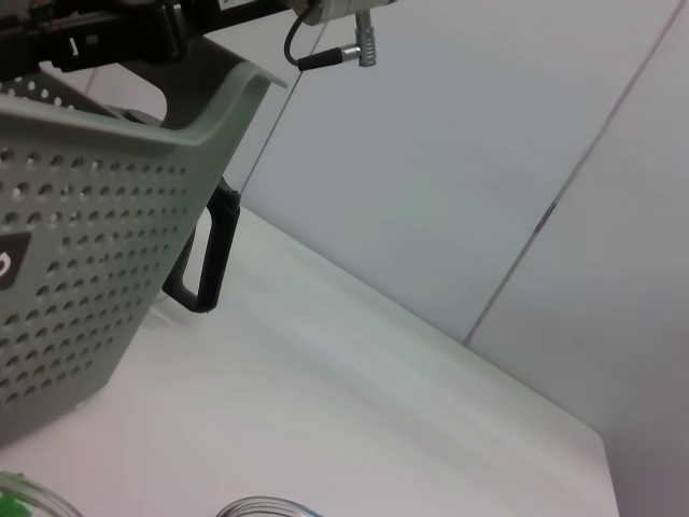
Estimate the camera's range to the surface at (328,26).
That's 89.4cm.
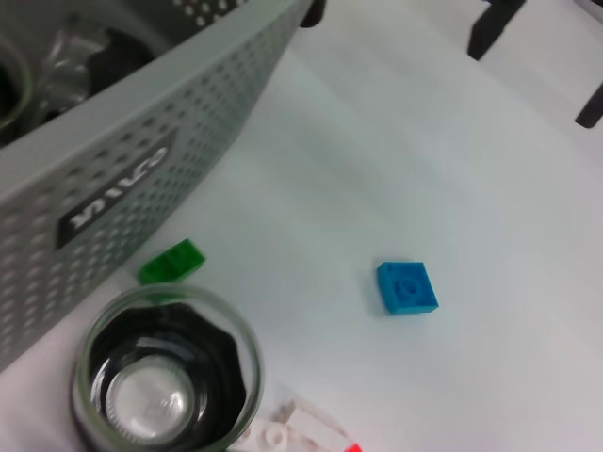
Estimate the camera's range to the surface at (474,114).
That's 51.2cm.
